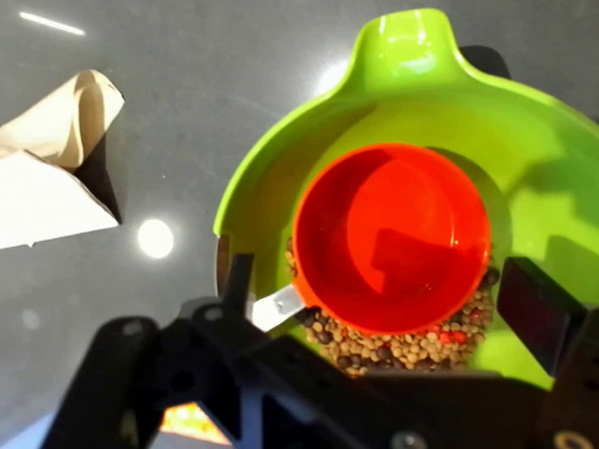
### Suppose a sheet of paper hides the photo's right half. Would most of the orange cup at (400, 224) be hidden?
yes

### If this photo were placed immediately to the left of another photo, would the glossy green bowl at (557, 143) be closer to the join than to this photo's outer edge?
yes

